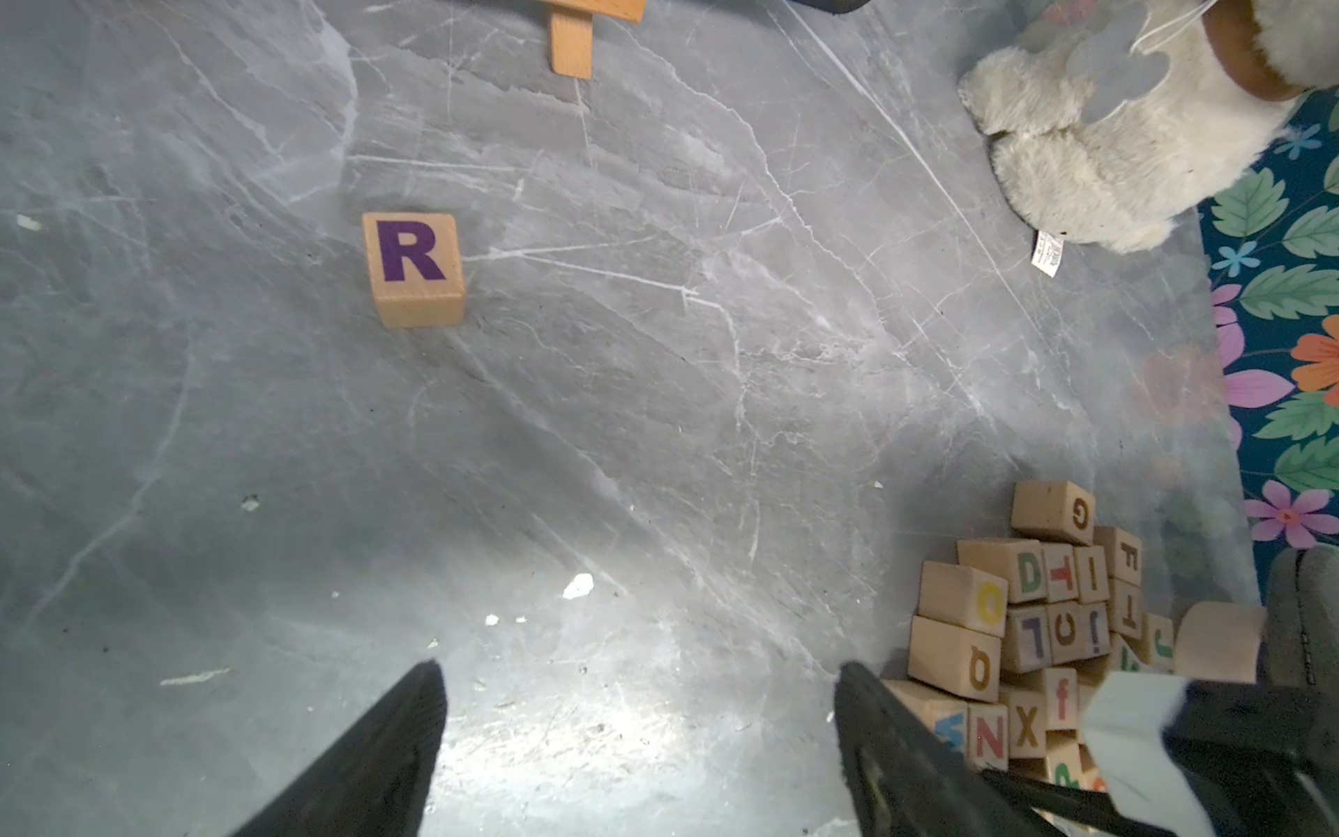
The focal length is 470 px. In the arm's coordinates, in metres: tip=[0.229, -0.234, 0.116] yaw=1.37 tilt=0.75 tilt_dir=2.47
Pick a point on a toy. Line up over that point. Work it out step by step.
Toy: pixel (1088, 160)
Going straight down, the gripper lands at: (545, 601)
Error right in the image ~ 0.327 m
Error up in the image ~ 0.243 m
Image right, in the arm's axes = (cos(yaw), sin(yaw)) = (cos(1.37), sin(1.37)) = (0.199, 0.980)
Image up, in the arm's axes = (-sin(yaw), cos(yaw)) = (-0.980, 0.199)
Move = error right * image right + error up * image up = 0.327 * (0.199, 0.980) + 0.243 * (-0.980, 0.199) = (-0.173, 0.369) m
Target = tip + move = (0.229, -0.234) + (-0.173, 0.369) = (0.056, 0.135) m
Distance to move = sqrt((-0.173)**2 + 0.369**2) = 0.408 m
Already lined up (within 0.02 m)? 0.408 >= 0.02, so no
